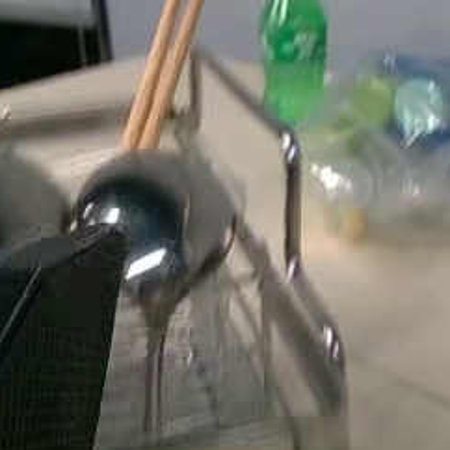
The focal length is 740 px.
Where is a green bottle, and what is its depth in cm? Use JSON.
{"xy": [292, 26], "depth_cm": 61.9}
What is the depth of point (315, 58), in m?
0.633
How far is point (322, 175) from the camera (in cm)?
46.0
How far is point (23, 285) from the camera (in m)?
0.073
